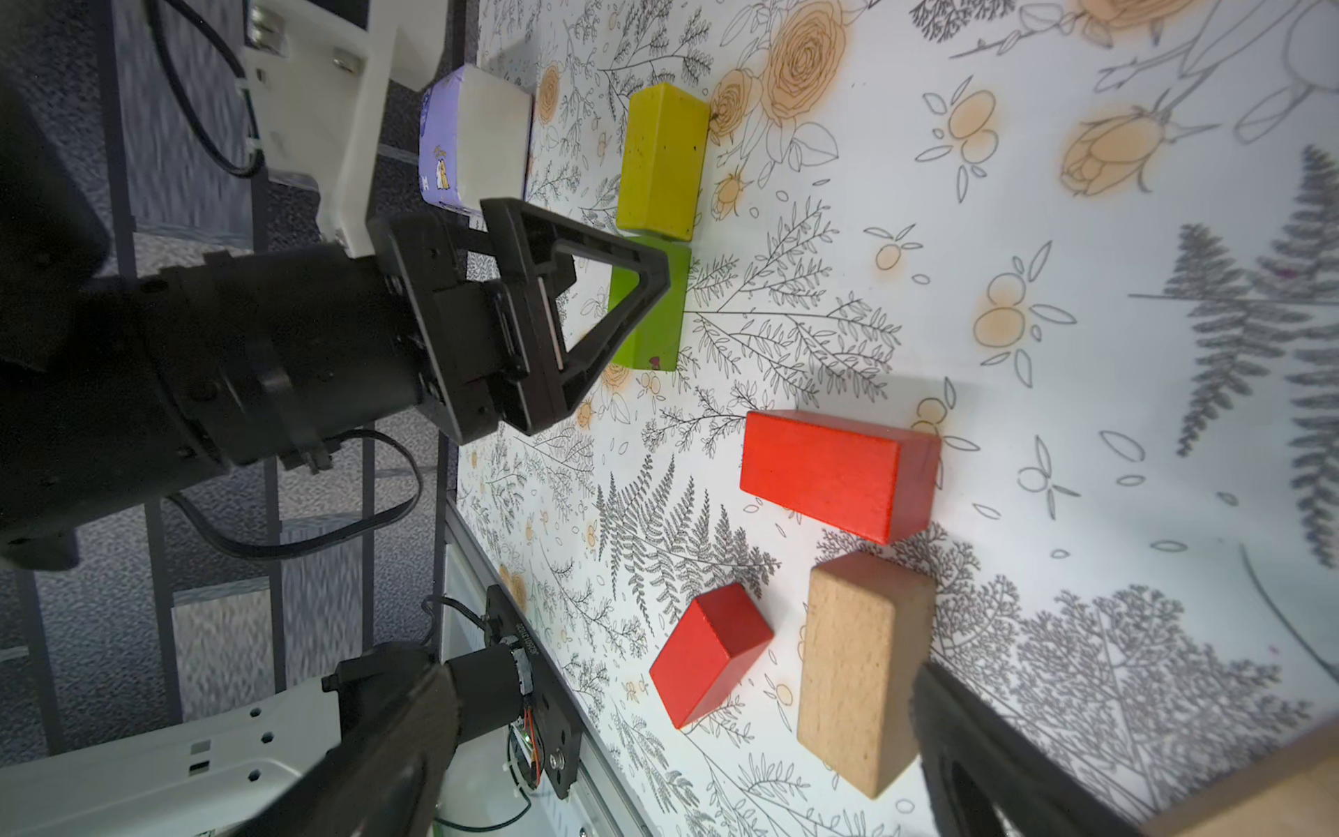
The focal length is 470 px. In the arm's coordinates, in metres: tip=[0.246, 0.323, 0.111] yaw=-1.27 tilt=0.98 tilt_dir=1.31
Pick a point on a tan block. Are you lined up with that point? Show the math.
Tan block: at (872, 602)
Spot straight below the gripper: (870, 603)
Error right in the image ~ 0.001 m
Error up in the image ~ 0.001 m
Image right, in the arm's axes = (cos(yaw), sin(yaw)) = (cos(-1.27), sin(-1.27)) = (0.296, -0.955)
Image up, in the arm's axes = (-sin(yaw), cos(yaw)) = (0.955, 0.296)
Move = error right * image right + error up * image up = 0.001 * (0.296, -0.955) + 0.001 * (0.955, 0.296) = (0.001, -0.001) m
New position = tip + move = (0.246, 0.323) + (0.001, -0.001) = (0.247, 0.322) m
Distance to move = sqrt(0.001**2 + (-0.001)**2) = 0.001 m
Lined up (within 0.02 m)? 0.001 < 0.02, so yes
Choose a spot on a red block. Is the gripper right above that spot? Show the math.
Red block: at (848, 472)
Spot straight below the gripper: (870, 603)
Error right in the image ~ -0.006 m
Error up in the image ~ 0.037 m
Image right, in the arm's axes = (cos(yaw), sin(yaw)) = (cos(-1.27), sin(-1.27)) = (0.296, -0.955)
Image up, in the arm's axes = (-sin(yaw), cos(yaw)) = (0.955, 0.296)
Move = error right * image right + error up * image up = -0.006 * (0.296, -0.955) + 0.037 * (0.955, 0.296) = (0.034, 0.017) m
New position = tip + move = (0.246, 0.323) + (0.034, 0.017) = (0.280, 0.340) m
Distance to move = sqrt(0.034**2 + 0.017**2) = 0.038 m
Lined up (within 0.02 m)? 0.038 >= 0.02, so no
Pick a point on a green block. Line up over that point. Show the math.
Green block: at (648, 350)
Spot straight below the gripper: (870, 603)
Error right in the image ~ -0.125 m
Error up in the image ~ 0.084 m
Image right, in the arm's axes = (cos(yaw), sin(yaw)) = (cos(-1.27), sin(-1.27)) = (0.296, -0.955)
Image up, in the arm's axes = (-sin(yaw), cos(yaw)) = (0.955, 0.296)
Move = error right * image right + error up * image up = -0.125 * (0.296, -0.955) + 0.084 * (0.955, 0.296) = (0.043, 0.144) m
New position = tip + move = (0.246, 0.323) + (0.043, 0.144) = (0.289, 0.467) m
Distance to move = sqrt(0.043**2 + 0.144**2) = 0.150 m
Already lined up (within 0.02 m)? 0.150 >= 0.02, so no
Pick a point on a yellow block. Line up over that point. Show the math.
Yellow block: at (667, 117)
Spot straight below the gripper: (870, 603)
Error right in the image ~ -0.101 m
Error up in the image ~ 0.182 m
Image right, in the arm's axes = (cos(yaw), sin(yaw)) = (cos(-1.27), sin(-1.27)) = (0.296, -0.955)
Image up, in the arm's axes = (-sin(yaw), cos(yaw)) = (0.955, 0.296)
Move = error right * image right + error up * image up = -0.101 * (0.296, -0.955) + 0.182 * (0.955, 0.296) = (0.144, 0.150) m
New position = tip + move = (0.246, 0.323) + (0.144, 0.150) = (0.390, 0.473) m
Distance to move = sqrt(0.144**2 + 0.150**2) = 0.208 m
Already lined up (within 0.02 m)? 0.208 >= 0.02, so no
